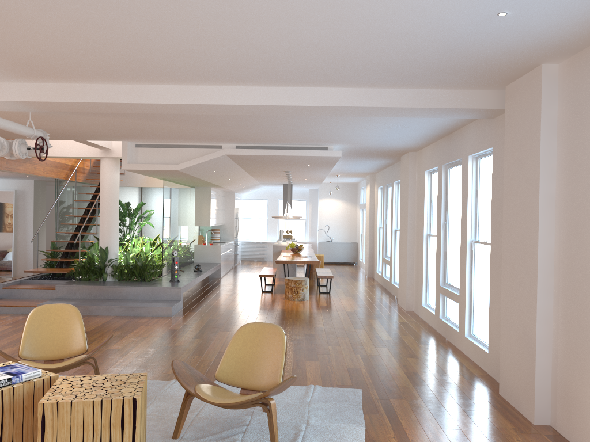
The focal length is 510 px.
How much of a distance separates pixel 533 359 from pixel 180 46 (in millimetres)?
3580

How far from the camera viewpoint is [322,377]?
16.6ft

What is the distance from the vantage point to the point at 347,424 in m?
3.88

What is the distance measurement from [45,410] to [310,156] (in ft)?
18.8

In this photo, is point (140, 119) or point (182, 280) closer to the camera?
point (140, 119)

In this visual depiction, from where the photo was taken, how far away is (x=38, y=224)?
12.6 m

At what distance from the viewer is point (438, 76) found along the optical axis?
4329 mm

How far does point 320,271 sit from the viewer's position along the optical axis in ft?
36.2

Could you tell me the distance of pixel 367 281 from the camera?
1254cm

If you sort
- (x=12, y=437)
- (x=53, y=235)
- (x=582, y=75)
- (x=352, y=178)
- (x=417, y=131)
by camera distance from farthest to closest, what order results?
(x=352, y=178) → (x=53, y=235) → (x=417, y=131) → (x=582, y=75) → (x=12, y=437)

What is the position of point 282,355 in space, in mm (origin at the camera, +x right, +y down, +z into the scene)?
(-93, 1009, 3817)

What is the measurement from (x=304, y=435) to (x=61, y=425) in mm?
1642

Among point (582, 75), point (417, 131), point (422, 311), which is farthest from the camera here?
point (422, 311)

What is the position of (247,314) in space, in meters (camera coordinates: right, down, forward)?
(-0.76, 1.49, 8.16)

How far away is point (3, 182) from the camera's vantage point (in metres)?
12.3

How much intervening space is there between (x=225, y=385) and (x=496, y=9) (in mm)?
3723

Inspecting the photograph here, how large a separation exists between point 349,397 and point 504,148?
8.64 feet

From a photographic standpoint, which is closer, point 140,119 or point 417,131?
point 140,119

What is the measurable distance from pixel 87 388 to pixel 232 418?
125 cm

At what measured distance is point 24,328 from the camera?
449cm

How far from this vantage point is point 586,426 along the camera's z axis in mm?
3476

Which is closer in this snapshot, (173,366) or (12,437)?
(12,437)

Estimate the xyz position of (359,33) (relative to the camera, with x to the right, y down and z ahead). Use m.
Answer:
(0.42, -1.23, 3.35)
